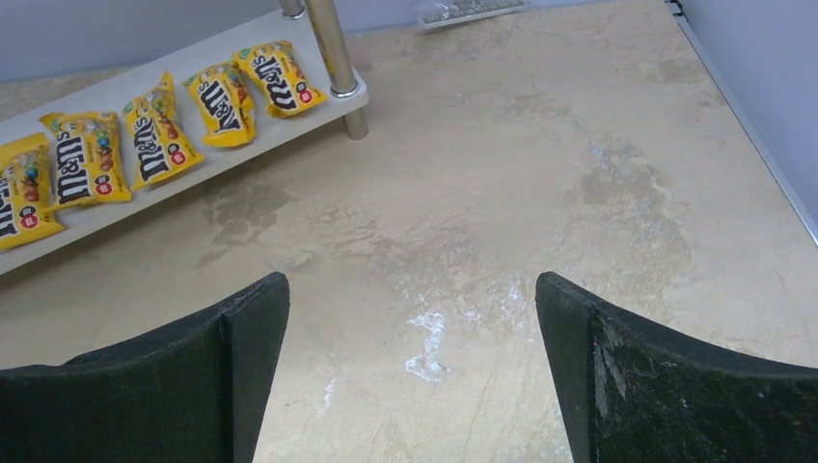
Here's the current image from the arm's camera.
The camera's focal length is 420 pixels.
Operator: I need to center on the shelf leg @ (339, 69). Shift left or right?
(A) right (B) left
Robot: B
Operator: Teleop check — nudging the hand 20 cm forward, would it still be short of the shelf leg @ (339, 69)?
(A) No (B) Yes
Robot: B
